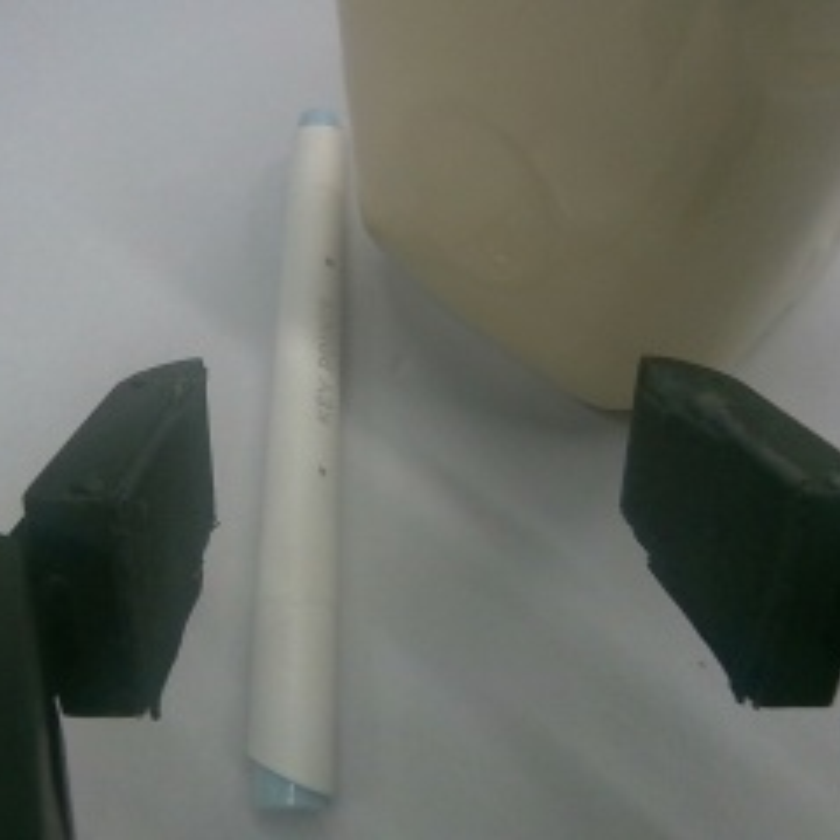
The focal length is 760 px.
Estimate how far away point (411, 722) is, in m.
0.116
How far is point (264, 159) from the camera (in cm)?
18.2
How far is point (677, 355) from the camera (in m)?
0.120
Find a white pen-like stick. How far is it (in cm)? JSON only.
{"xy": [292, 687], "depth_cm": 11.0}
